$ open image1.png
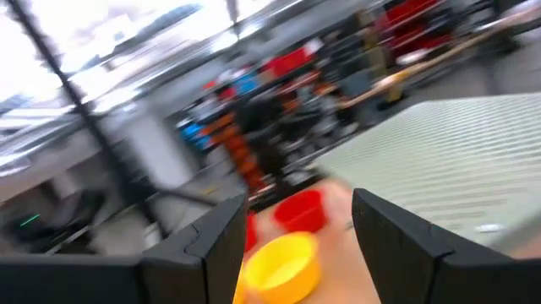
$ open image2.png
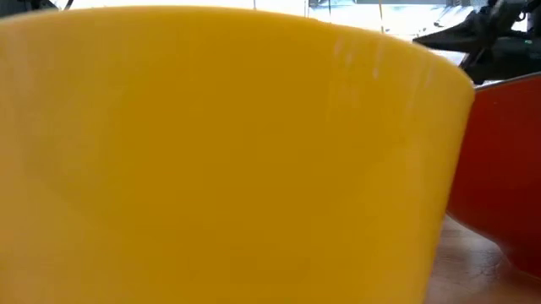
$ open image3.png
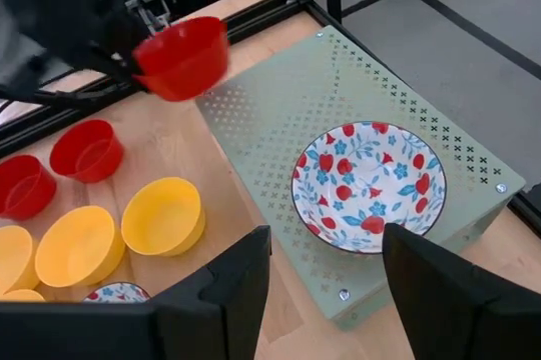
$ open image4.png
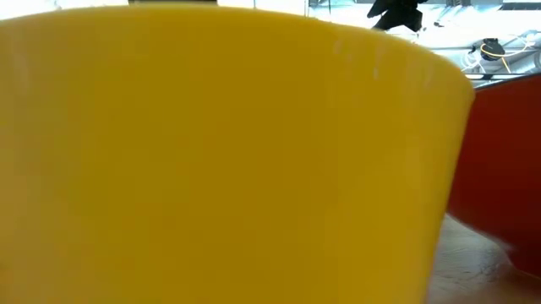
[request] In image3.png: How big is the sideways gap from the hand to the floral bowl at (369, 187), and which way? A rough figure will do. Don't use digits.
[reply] Right: six centimetres
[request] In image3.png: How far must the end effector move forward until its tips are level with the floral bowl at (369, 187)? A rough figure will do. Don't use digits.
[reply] Nineteen centimetres
